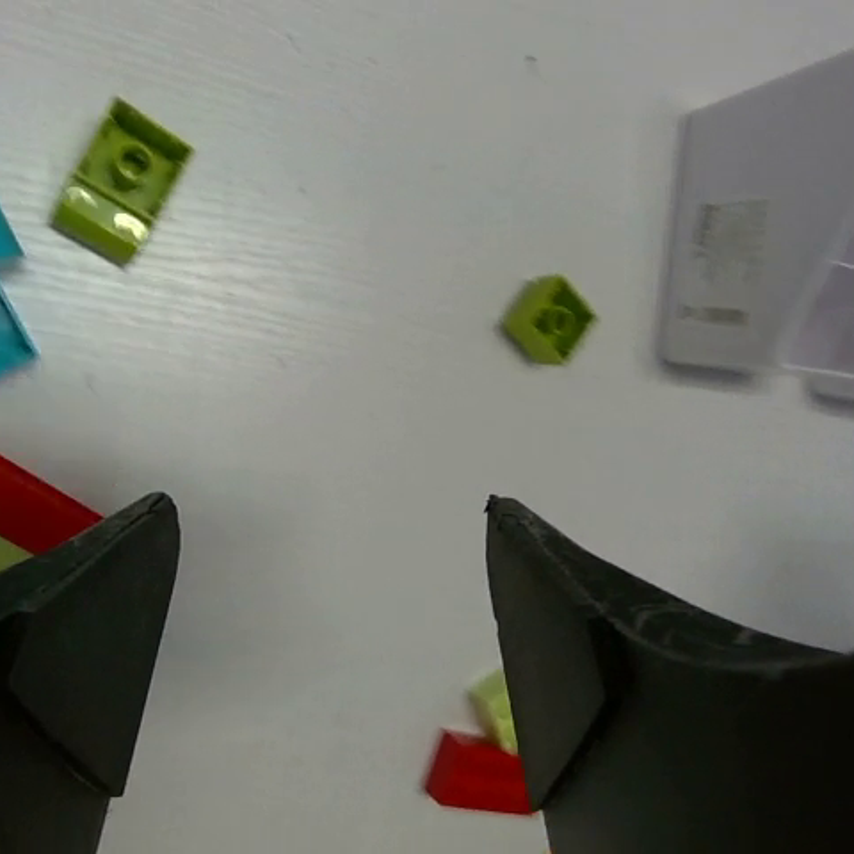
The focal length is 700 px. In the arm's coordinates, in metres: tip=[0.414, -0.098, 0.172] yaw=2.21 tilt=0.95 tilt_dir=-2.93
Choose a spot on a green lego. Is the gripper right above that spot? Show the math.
Green lego: at (116, 191)
Going straight down, the gripper lands at: (155, 457)
Error right in the picture ≈ -0.019 m
Error up in the picture ≈ 0.097 m
Picture right, in the arm's axes = (cos(yaw), sin(yaw)) = (cos(2.21), sin(2.21)) = (-0.597, 0.803)
Picture up, in the arm's axes = (-sin(yaw), cos(yaw)) = (-0.803, -0.597)
Move = error right × picture right + error up × picture up = -0.019 × (-0.597, 0.803) + 0.097 × (-0.803, -0.597) = (-0.067, -0.073) m
Target = tip + move = (0.414, -0.098) + (-0.067, -0.073) = (0.347, -0.171) m
Distance to move = √((-0.067)² + (-0.073)²) = 0.099 m
Lined up (within 0.02 m)? 0.099 ≥ 0.02, so no
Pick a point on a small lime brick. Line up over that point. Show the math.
Small lime brick: at (488, 694)
Going straight down, the gripper lands at: (155, 457)
Error right in the picture ≈ 0.163 m
Error up in the picture ≈ -0.128 m
Picture right, in the arm's axes = (cos(yaw), sin(yaw)) = (cos(2.21), sin(2.21)) = (-0.597, 0.803)
Picture up, in the arm's axes = (-sin(yaw), cos(yaw)) = (-0.803, -0.597)
Move = error right × picture right + error up × picture up = 0.163 × (-0.597, 0.803) + (-0.128) × (-0.803, -0.597) = (0.005, 0.207) m
Target = tip + move = (0.414, -0.098) + (0.005, 0.207) = (0.419, 0.109) m
Distance to move = √(0.005² + 0.207²) = 0.207 m
Lined up before the move (within 0.02 m)? 0.207 ≥ 0.02, so no
